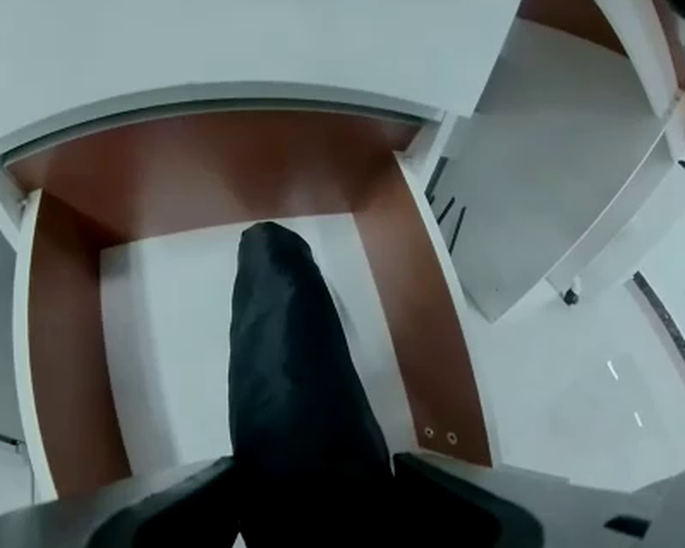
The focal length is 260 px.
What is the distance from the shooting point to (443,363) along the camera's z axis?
205 millimetres

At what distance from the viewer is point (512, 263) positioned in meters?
0.619

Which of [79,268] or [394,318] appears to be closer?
[79,268]

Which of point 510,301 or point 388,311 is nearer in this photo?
point 388,311

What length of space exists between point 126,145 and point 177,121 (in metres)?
0.037

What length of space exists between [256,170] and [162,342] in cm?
16.6

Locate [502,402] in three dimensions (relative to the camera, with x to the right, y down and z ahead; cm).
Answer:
(44.8, 33.0, 60.0)

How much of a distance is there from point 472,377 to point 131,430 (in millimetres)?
285

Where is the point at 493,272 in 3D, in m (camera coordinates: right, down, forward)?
(0.407, -0.017, 0.669)

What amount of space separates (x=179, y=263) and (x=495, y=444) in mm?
318

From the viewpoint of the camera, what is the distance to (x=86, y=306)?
0.518 ft

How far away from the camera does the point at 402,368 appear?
262mm

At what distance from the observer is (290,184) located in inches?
9.26

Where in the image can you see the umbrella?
[289,371]

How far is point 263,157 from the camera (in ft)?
0.630

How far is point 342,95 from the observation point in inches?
6.08

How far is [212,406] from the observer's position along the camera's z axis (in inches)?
7.13

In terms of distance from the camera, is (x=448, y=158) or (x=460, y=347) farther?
(x=448, y=158)
